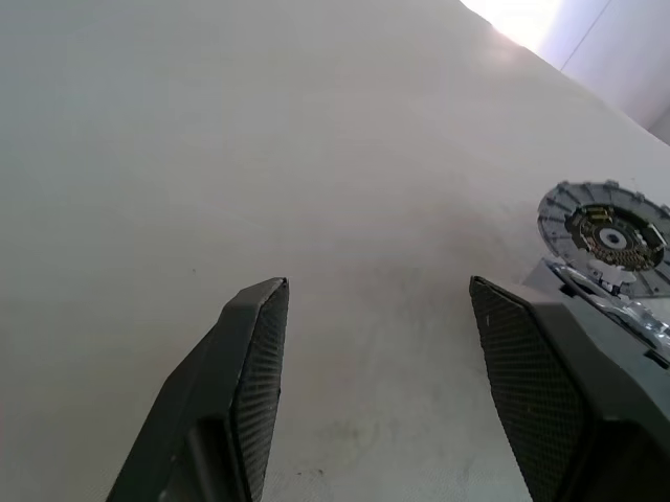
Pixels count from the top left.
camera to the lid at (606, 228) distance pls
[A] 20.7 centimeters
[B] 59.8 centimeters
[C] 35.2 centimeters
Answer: A
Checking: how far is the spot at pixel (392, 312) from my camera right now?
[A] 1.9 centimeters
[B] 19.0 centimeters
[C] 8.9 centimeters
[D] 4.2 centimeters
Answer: B
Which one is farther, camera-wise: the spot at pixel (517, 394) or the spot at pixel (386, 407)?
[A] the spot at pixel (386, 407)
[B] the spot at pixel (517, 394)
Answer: A
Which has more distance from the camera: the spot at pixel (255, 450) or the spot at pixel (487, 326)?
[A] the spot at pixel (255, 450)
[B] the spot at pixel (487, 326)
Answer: B
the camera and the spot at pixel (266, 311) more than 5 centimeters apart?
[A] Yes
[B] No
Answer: A
